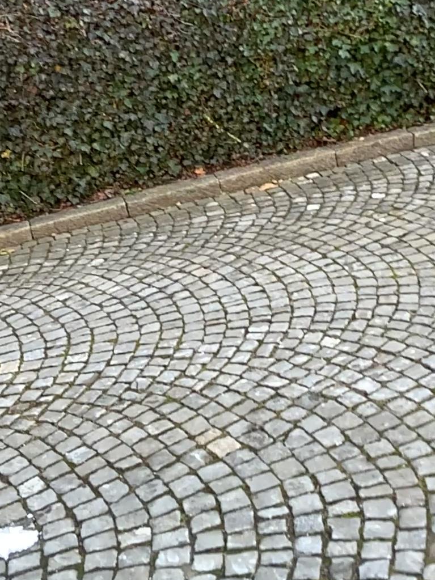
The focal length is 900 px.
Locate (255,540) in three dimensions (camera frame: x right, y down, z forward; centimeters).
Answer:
(11, 72, 270)

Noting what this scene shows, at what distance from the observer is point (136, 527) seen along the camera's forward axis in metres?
2.86

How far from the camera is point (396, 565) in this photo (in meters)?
2.48

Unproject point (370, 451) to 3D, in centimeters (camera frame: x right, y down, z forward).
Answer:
(51, 54, 304)

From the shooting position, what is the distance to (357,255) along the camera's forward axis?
466 cm

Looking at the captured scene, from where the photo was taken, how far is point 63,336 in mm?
4322

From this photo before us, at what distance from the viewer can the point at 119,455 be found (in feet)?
10.8

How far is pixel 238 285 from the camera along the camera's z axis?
14.9 ft

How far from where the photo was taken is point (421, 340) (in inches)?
147

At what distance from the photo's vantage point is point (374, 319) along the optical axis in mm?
3984

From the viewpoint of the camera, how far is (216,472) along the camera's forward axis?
3.08 metres
